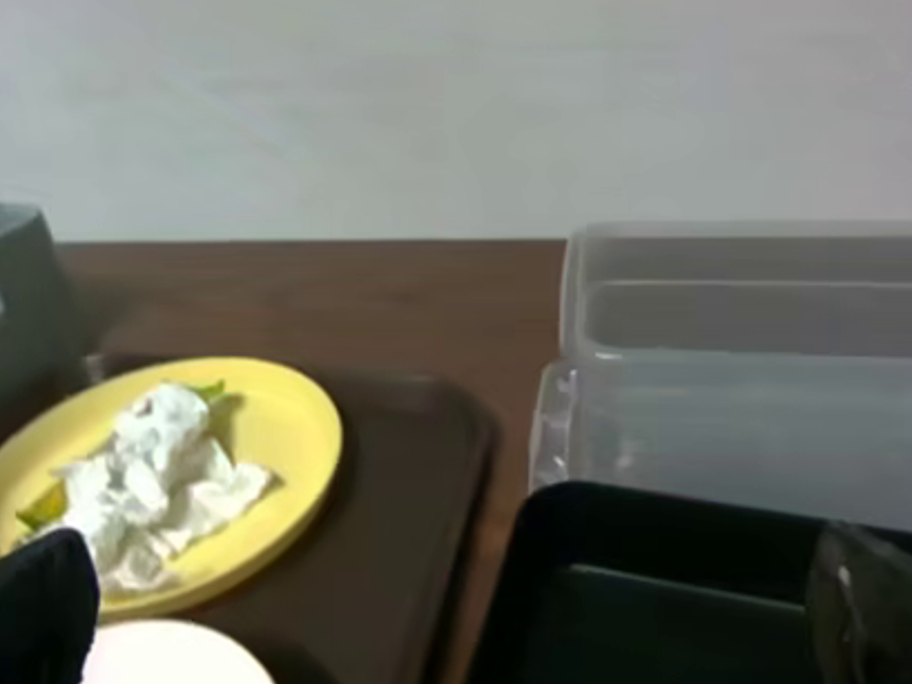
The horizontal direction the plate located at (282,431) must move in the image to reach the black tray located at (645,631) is right.
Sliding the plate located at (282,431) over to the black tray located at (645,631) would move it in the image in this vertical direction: down.
